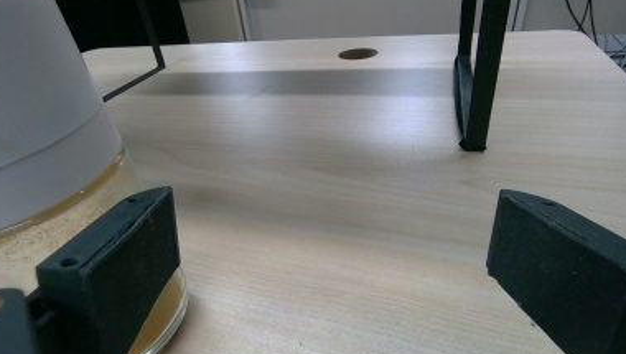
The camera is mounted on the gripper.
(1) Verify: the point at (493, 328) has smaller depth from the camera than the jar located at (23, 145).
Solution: no
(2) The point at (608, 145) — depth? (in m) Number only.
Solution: 0.288
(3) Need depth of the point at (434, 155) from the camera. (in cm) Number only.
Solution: 29.8
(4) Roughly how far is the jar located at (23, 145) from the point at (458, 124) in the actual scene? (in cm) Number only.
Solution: 32.7
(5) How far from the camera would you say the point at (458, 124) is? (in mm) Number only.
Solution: 341
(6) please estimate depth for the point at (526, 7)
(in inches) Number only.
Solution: 50.2
